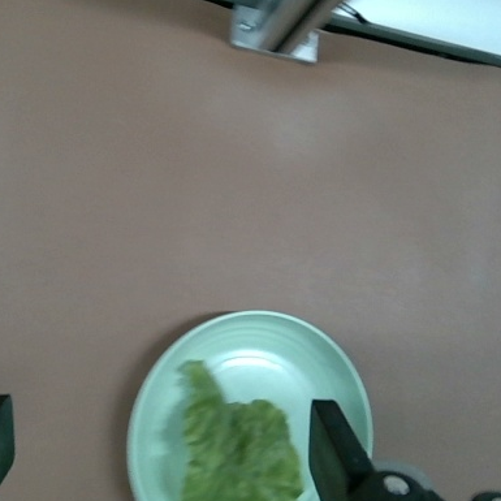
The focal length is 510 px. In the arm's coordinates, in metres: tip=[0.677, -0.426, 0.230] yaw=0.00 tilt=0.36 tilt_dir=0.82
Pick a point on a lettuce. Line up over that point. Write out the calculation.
Lettuce: at (243, 480)
Where the gripper would land: (106, 365)
Offset right in the image ≈ 0.104 m
Offset up in the image ≈ -0.088 m
Image right, in the arm's axes = (cos(yaw), sin(yaw)) = (cos(0.00), sin(0.00)) = (1.000, 0.000)
Image up, in the arm's axes = (-sin(yaw), cos(yaw)) = (0.000, 1.000)
Move = offset right · image right + offset up · image up = 0.104 · (1.000, 0.000) + (-0.088) · (0.000, 1.000) = (0.104, -0.088) m
New position = tip + move = (0.677, -0.426) + (0.104, -0.088) = (0.781, -0.514) m
Length of the move = √(0.104² + (-0.088)²) = 0.136 m
Lined up before the move (within 0.02 m)? 0.136 ≥ 0.02, so no
